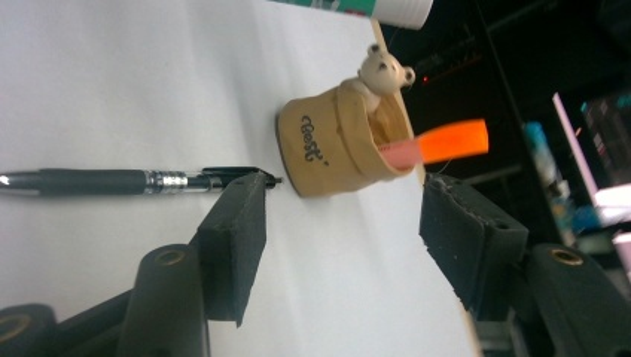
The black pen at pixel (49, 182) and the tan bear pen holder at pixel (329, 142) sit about 5.7 inches from each other.
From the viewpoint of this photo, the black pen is 4.8 inches away.
